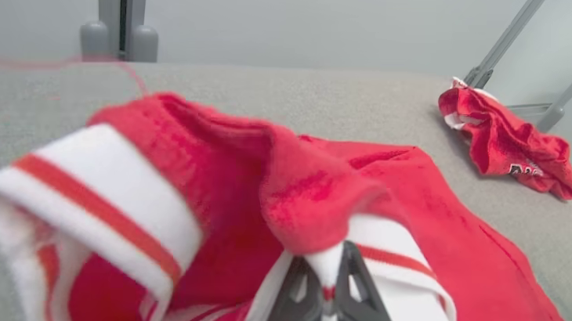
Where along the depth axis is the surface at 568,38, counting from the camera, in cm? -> 107.6 centimetres
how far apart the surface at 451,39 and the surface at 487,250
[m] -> 0.886 metres
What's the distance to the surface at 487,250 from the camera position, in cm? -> 30.7 centimetres
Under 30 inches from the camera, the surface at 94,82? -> yep
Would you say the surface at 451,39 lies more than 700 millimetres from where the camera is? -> yep
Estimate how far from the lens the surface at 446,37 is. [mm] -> 1026 millimetres
